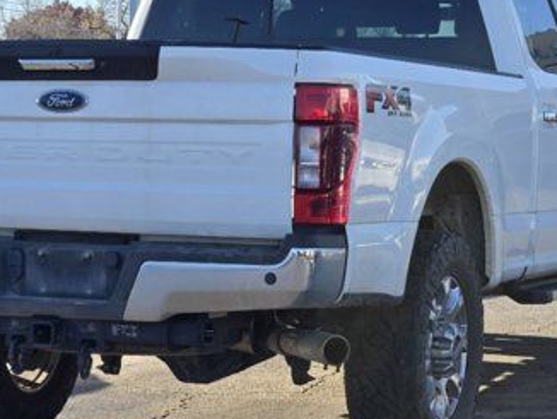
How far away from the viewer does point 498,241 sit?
7.31m

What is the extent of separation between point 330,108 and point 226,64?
39cm

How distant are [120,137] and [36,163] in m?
0.35

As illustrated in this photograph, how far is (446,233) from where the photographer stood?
668 cm

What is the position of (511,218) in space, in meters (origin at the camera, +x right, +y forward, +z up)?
(1.01, 7.48, -0.04)

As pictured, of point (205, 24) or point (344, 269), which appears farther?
point (205, 24)

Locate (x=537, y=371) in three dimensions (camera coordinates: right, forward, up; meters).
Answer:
(1.34, 8.95, -0.84)

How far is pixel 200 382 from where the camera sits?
6.48 meters

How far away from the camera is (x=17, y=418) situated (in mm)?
7152

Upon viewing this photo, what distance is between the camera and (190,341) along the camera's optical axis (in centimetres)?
596

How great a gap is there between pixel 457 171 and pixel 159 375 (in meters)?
2.42

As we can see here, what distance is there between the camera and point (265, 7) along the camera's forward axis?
8076 millimetres

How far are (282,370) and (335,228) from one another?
10.9ft

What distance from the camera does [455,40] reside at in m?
7.82

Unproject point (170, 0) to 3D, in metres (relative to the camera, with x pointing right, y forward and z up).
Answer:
(-0.53, 8.32, 1.01)

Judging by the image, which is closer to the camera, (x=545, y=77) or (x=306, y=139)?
(x=306, y=139)

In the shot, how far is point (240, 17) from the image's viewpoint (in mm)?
8131

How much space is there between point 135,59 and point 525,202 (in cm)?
239

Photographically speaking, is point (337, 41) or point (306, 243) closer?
point (306, 243)

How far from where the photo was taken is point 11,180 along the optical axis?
243 inches

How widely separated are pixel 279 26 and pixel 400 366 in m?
2.32
